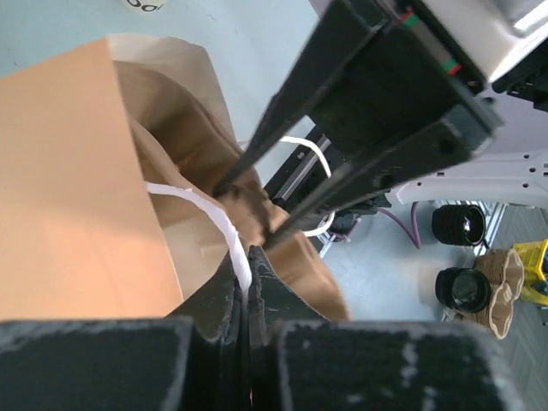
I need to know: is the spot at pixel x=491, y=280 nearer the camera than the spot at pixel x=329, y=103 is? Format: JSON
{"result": false}
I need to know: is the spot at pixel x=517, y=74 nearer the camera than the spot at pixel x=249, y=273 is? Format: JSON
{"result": false}
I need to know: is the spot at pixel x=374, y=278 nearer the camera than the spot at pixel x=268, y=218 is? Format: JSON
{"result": false}
